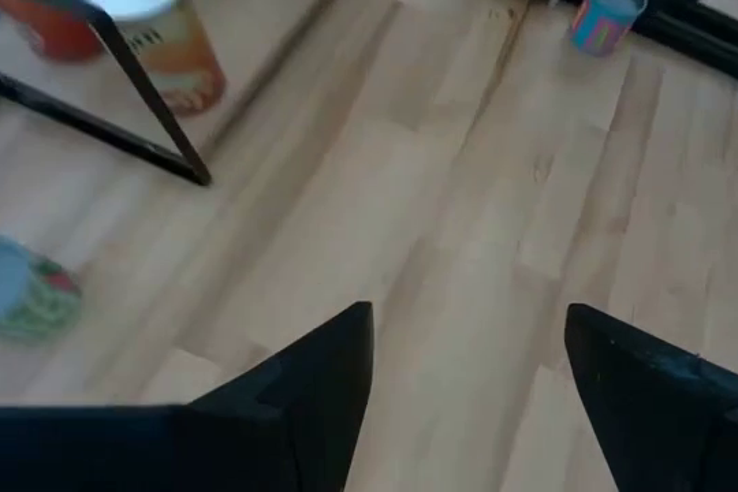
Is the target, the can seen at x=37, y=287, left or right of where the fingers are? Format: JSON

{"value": "left"}

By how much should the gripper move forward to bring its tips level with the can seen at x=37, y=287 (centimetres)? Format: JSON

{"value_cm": 17.0}

